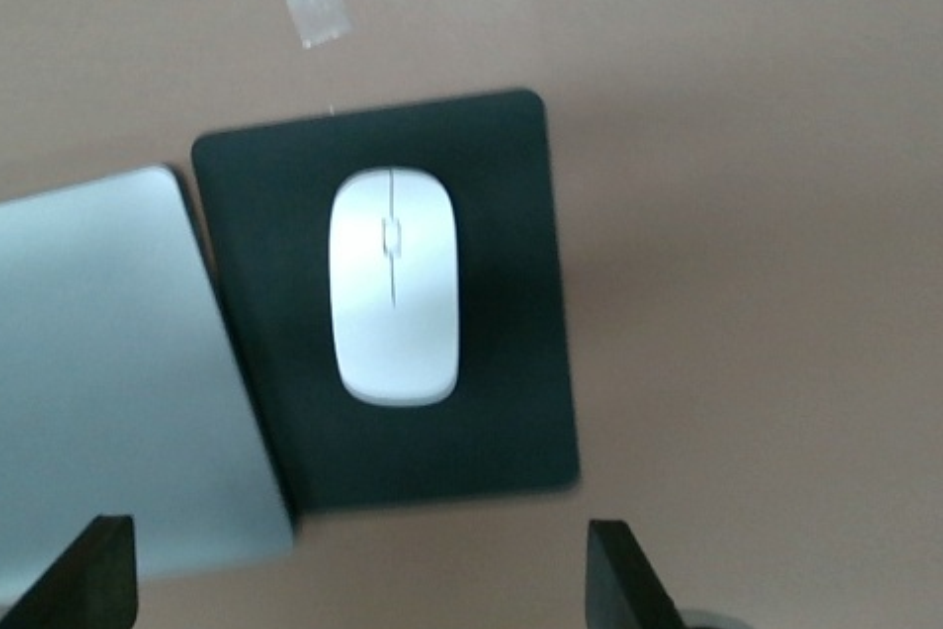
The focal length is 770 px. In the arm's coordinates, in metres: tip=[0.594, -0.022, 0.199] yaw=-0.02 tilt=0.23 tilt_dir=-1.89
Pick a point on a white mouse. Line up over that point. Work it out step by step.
White mouse: at (394, 238)
Where the gripper would land: (417, 257)
Error right in the picture ≈ -0.010 m
Error up in the picture ≈ 0.009 m
Picture right, in the arm's axes = (cos(yaw), sin(yaw)) = (cos(-0.02), sin(-0.02)) = (1.000, -0.020)
Picture up, in the arm's axes = (-sin(yaw), cos(yaw)) = (0.020, 1.000)
Move = error right × picture right + error up × picture up = -0.010 × (1.000, -0.020) + 0.009 × (0.020, 1.000) = (-0.010, 0.009) m
Target = tip + move = (0.594, -0.022) + (-0.010, 0.009) = (0.584, -0.013) m
Length of the move = √((-0.010)² + 0.009²) = 0.013 m
Already lined up (within 0.02 m)? 0.013 < 0.02, so yes
